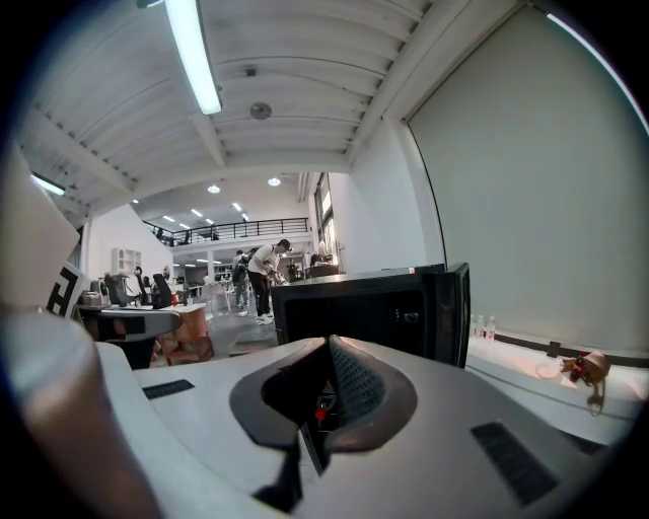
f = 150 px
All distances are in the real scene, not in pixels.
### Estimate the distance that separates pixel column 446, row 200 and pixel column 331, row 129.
About 1.88 m, straight-line.

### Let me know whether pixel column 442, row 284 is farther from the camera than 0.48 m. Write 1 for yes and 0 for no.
0

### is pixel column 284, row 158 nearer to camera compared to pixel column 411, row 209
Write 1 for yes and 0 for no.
0

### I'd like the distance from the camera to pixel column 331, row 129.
That's 1.86 m.

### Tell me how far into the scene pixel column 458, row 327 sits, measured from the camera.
Close to 0.23 m.

